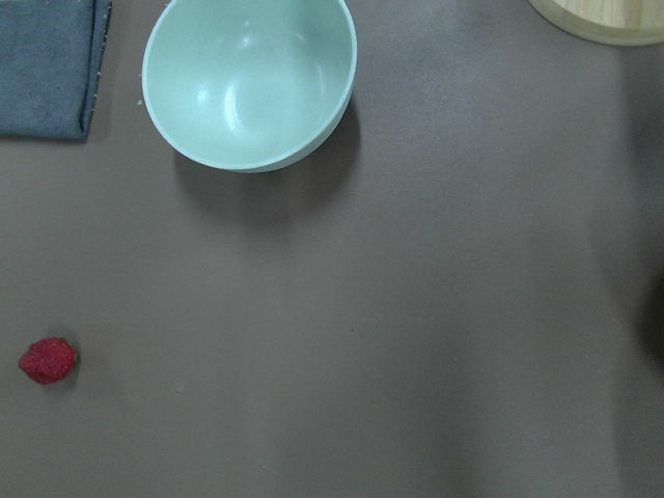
Going by depth from the camera, is pixel (501, 136) the nearer one relative to pixel (43, 163)? Write 1 for yes and 0 for no. -> 1
What depth would a depth sensor at the camera report for pixel (43, 466) (millimetres)? -> 337
what depth is pixel (8, 453) at
[millimetres] -> 344
From the camera's point of view, is pixel (349, 170) more than 400 mm away? Write 1 for yes and 0 for no. -> 0
If I'm looking through this camera, how far away is pixel (431, 213) (millimetres)? -> 311
Pixel (301, 433) is how far from the camera (millimetres)? -> 308
Length of the straight line joining pixel (43, 163) and pixel (431, 213) (millimetres)? -> 298
Let me check the distance from pixel (349, 170) to pixel (43, 466). [millimetres] -> 299
